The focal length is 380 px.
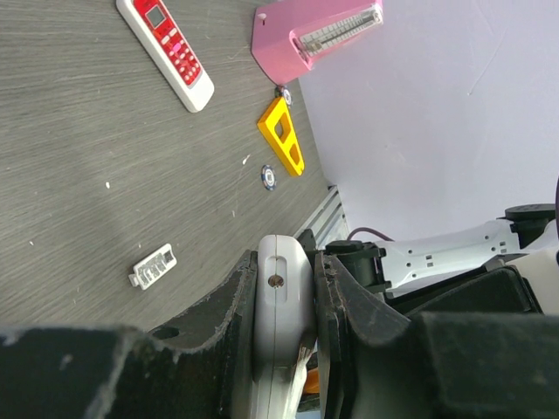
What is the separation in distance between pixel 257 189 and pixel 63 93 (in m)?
0.292

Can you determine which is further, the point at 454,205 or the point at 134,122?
the point at 454,205

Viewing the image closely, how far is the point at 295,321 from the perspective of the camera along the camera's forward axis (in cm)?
11.1

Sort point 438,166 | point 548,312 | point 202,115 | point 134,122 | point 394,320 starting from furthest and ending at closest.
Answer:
point 438,166 → point 202,115 → point 134,122 → point 548,312 → point 394,320

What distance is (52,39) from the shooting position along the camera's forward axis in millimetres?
310

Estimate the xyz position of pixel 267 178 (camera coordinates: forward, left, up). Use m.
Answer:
(0.588, 0.017, 0.048)

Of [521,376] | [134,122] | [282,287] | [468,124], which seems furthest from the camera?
[468,124]

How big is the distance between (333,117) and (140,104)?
495 mm

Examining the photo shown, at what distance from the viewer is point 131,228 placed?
1.157ft

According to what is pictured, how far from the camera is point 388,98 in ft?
2.430

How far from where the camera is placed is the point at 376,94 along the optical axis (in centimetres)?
74.7

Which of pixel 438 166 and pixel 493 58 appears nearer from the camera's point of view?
pixel 493 58

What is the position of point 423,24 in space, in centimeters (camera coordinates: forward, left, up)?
(67.0, -26.2, 33.8)

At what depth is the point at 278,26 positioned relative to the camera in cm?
59.2

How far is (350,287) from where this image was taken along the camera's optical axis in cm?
10.2

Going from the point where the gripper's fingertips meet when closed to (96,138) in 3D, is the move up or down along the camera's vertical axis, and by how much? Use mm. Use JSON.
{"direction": "up", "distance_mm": 80}

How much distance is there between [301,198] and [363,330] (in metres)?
0.626

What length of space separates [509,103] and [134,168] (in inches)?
25.61

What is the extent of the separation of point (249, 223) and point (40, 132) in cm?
28.4

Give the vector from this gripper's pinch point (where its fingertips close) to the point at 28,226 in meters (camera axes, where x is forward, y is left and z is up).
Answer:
(0.126, 0.183, 0.007)

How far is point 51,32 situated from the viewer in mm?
311

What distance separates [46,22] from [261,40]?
347 mm

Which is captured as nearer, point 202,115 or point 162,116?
point 162,116

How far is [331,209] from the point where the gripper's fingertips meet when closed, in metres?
0.675

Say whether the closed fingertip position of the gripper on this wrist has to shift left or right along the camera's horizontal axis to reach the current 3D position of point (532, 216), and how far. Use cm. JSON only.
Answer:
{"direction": "right", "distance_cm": 33.9}

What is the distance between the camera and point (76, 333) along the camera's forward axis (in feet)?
0.112

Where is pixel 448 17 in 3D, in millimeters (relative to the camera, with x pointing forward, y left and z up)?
(650, -300, 342)
